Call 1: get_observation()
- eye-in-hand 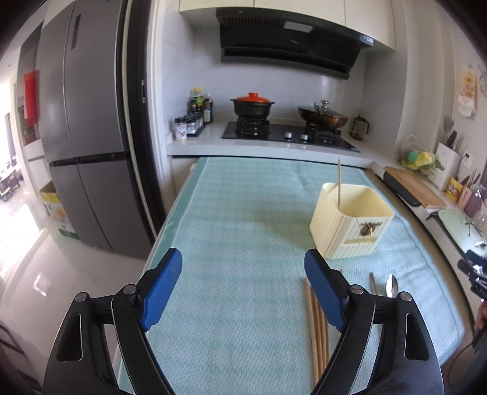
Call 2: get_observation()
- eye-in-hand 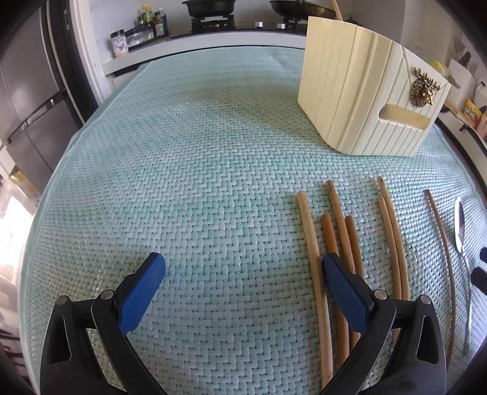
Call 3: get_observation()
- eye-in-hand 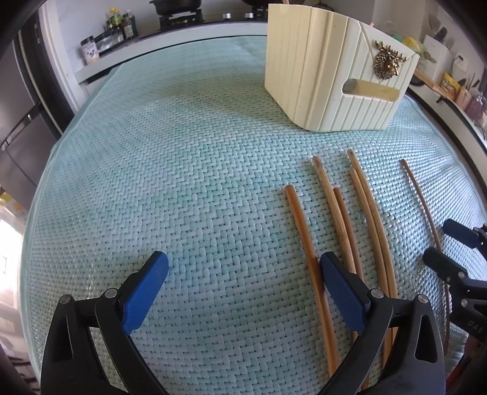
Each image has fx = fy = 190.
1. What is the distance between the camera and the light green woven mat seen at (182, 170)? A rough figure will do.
It's roughly 152 millimeters from the lens.
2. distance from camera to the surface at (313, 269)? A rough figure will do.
Depth: 106 millimeters.
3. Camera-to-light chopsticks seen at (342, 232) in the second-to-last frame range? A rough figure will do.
It's 118 millimeters away.
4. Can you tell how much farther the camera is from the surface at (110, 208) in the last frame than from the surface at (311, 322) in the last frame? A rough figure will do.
That's about 42 millimeters.
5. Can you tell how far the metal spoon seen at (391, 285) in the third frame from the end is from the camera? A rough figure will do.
I'd estimate 278 millimeters.
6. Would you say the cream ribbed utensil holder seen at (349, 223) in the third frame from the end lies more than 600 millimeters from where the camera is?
no
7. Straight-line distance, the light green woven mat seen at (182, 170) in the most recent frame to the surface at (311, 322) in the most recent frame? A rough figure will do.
Roughly 148 millimeters in a straight line.
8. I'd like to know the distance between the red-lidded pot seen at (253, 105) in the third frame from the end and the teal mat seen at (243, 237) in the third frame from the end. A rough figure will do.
Roughly 754 millimeters in a straight line.
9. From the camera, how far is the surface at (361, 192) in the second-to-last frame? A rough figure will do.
Its depth is about 141 millimeters.
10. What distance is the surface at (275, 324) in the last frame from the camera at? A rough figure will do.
93 millimeters, roughly.
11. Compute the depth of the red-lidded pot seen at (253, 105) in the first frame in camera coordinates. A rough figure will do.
Roughly 898 millimeters from the viewpoint.
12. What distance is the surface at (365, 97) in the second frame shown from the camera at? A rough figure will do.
I'd say 110 millimeters.
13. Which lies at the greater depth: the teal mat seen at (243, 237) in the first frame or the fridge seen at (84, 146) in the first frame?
The more distant is the fridge.
